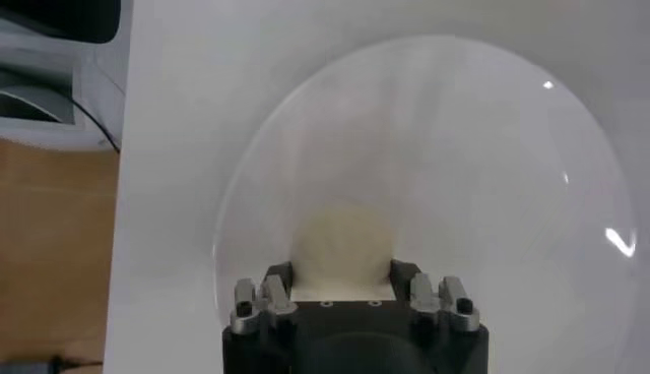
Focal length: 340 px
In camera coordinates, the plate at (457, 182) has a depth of 256 mm.
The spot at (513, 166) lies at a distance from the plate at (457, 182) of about 47 mm.
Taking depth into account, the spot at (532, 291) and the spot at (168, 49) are 331 mm apart.
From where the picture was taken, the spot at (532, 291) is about 267 mm away.
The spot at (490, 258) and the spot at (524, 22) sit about 190 mm from each other.
